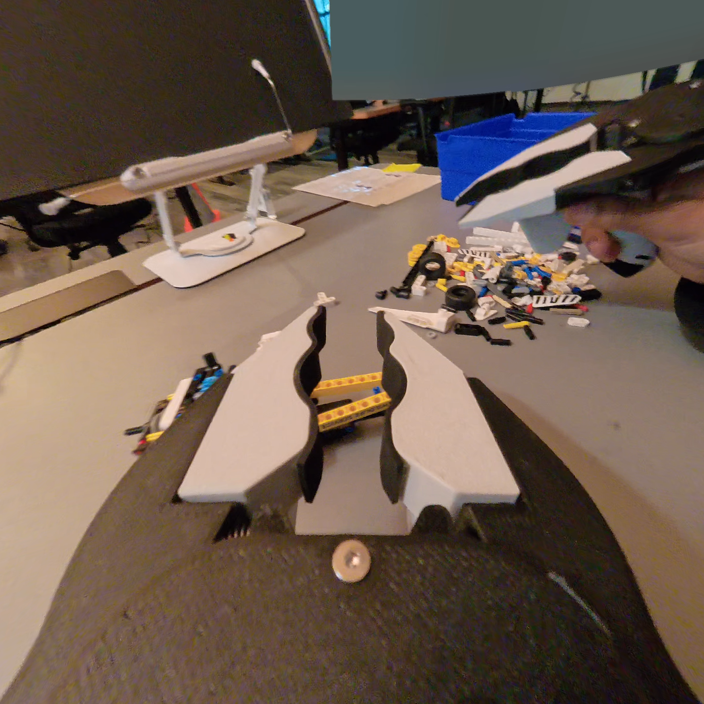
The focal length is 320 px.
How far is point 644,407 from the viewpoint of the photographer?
21.6cm

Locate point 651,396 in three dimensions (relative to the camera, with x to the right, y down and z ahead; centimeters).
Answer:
(21.0, 3.0, 22.1)

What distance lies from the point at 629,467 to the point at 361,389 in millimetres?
166

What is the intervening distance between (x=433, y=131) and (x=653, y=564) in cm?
315.0

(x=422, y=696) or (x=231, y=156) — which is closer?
(x=422, y=696)

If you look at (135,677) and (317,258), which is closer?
(135,677)

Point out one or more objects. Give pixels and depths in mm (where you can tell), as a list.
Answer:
- white wing-shaped panel (418,317): 311 mm
- grey table (595,415): 216 mm
- small white T-shaped connector (325,299)

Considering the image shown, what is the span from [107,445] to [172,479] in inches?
9.46

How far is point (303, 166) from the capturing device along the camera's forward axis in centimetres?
432.1

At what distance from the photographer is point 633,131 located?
18.9cm

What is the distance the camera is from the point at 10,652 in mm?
162

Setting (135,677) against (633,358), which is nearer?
(135,677)

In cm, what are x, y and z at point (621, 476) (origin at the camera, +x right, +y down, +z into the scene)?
(15.7, 7.1, 18.6)

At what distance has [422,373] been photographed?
0.313ft

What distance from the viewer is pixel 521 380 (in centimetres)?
24.7

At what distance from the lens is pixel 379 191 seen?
2.184 feet

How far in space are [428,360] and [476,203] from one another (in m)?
0.18

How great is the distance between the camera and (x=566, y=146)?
22.0 cm
